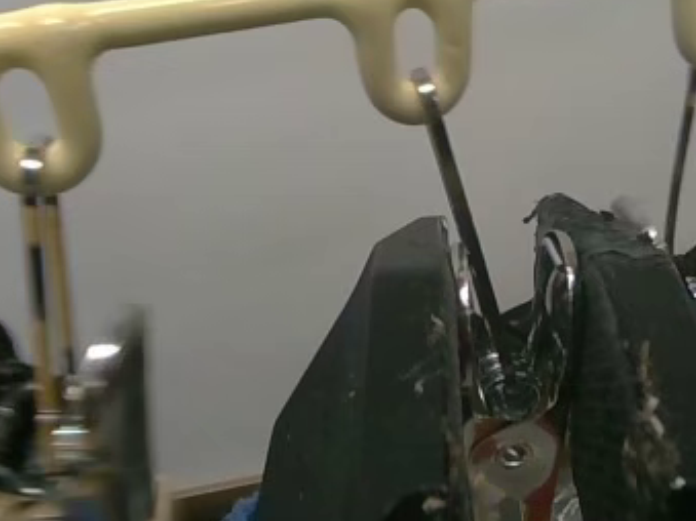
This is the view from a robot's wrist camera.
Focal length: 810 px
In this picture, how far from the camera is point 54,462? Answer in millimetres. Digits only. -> 132
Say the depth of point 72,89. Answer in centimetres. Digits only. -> 9.6
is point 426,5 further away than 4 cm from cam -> yes
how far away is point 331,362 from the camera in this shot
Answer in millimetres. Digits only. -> 77
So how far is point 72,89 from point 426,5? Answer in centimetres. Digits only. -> 4.2
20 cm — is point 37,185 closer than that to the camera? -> yes
